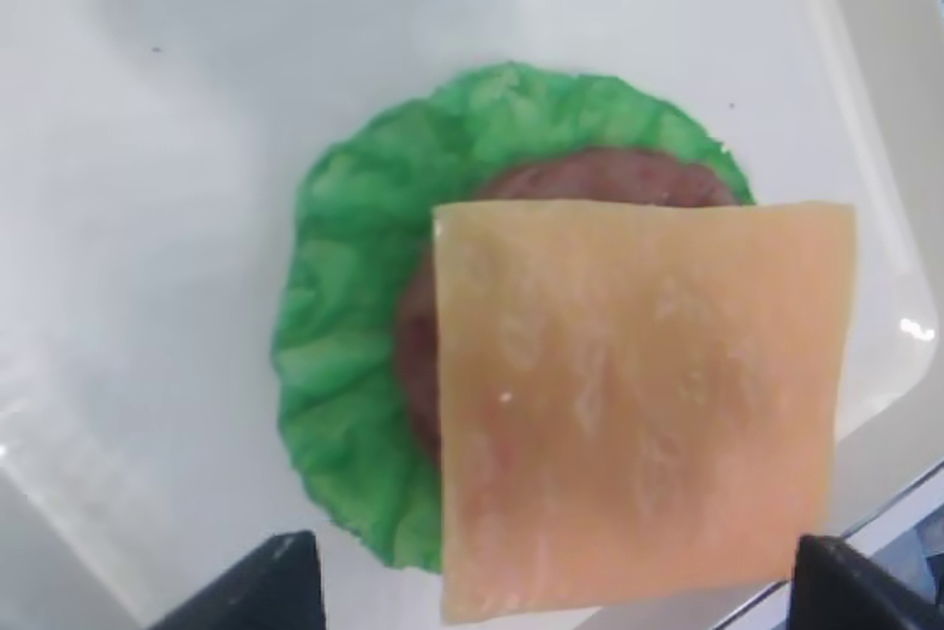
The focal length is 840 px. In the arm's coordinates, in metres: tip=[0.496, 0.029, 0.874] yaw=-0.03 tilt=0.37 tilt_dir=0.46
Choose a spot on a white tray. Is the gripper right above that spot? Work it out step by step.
White tray: at (165, 127)
Going straight down, the gripper lands at: (488, 487)
Error right in the image ≈ -0.052 m
Error up in the image ≈ 0.066 m
Image right, in the arm's axes = (cos(yaw), sin(yaw)) = (cos(-0.03), sin(-0.03)) = (1.000, -0.030)
Image up, in the arm's axes = (-sin(yaw), cos(yaw)) = (0.030, 1.000)
Move = error right × image right + error up × image up = -0.052 × (1.000, -0.030) + 0.066 × (0.030, 1.000) = (-0.050, 0.068) m
Goal = tip + move = (0.496, 0.029) + (-0.050, 0.068) = (0.446, 0.097) m
Length of the move = √((-0.050)² + 0.068²) = 0.084 m
Lined up (within 0.02 m)? 0.084 ≥ 0.02, so no
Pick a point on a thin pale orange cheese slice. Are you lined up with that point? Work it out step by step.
Thin pale orange cheese slice: at (642, 356)
Going straight down, the gripper lands at: (488, 487)
Error right in the image ≈ 0.028 m
Error up in the image ≈ 0.024 m
Image right, in the arm's axes = (cos(yaw), sin(yaw)) = (cos(-0.03), sin(-0.03)) = (1.000, -0.030)
Image up, in the arm's axes = (-sin(yaw), cos(yaw)) = (0.030, 1.000)
Move = error right × image right + error up × image up = 0.028 × (1.000, -0.030) + 0.024 × (0.030, 1.000) = (0.029, 0.023) m
Goal = tip + move = (0.496, 0.029) + (0.029, 0.023) = (0.525, 0.052) m
Length of the move = √(0.029² + 0.023²) = 0.037 m
Lined up (within 0.02 m)? 0.037 ≥ 0.02, so no
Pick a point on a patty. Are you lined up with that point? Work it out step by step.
Patty: at (611, 175)
Going straight down, the gripper lands at: (488, 487)
Error right in the image ≈ 0.028 m
Error up in the image ≈ 0.057 m
Image right, in the arm's axes = (cos(yaw), sin(yaw)) = (cos(-0.03), sin(-0.03)) = (1.000, -0.030)
Image up, in the arm's axes = (-sin(yaw), cos(yaw)) = (0.030, 1.000)
Move = error right × image right + error up × image up = 0.028 × (1.000, -0.030) + 0.057 × (0.030, 1.000) = (0.030, 0.056) m
Goal = tip + move = (0.496, 0.029) + (0.030, 0.056) = (0.526, 0.085) m
Length of the move = √(0.030² + 0.056²) = 0.064 m
Lined up (within 0.02 m)? 0.064 ≥ 0.02, so no
